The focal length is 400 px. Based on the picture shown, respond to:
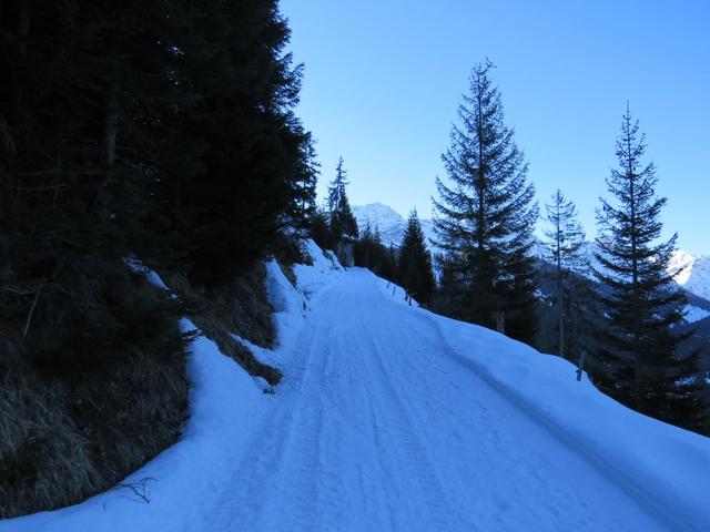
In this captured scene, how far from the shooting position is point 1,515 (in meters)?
2.99

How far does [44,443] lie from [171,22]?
16.4 feet

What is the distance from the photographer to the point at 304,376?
340 inches

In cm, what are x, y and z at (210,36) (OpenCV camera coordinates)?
(-230, -366, 642)

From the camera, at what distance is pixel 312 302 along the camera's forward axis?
836 inches

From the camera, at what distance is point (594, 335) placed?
824 inches

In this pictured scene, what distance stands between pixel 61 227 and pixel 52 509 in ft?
8.17

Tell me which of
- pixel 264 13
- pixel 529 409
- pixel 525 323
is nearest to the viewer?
pixel 529 409

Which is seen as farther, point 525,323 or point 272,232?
point 525,323

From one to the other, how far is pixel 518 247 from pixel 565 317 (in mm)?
13886

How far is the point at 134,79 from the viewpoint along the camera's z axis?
532 cm

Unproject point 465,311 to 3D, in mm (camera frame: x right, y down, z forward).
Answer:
(5208, 2172, 19062)

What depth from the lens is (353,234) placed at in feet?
249

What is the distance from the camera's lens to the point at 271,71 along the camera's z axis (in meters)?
9.95

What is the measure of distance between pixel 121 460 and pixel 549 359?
8859 millimetres

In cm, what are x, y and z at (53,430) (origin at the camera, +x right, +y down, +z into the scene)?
(-273, 149, 366)

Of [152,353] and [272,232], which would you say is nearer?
[152,353]

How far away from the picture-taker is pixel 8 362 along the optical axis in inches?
145

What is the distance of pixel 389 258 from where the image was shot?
76.4 metres

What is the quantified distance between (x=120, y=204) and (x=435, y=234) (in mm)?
16834

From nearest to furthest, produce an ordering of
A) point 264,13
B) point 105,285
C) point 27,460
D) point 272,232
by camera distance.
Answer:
point 27,460, point 105,285, point 264,13, point 272,232

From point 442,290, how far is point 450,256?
6.07 ft

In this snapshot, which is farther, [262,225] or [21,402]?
[262,225]
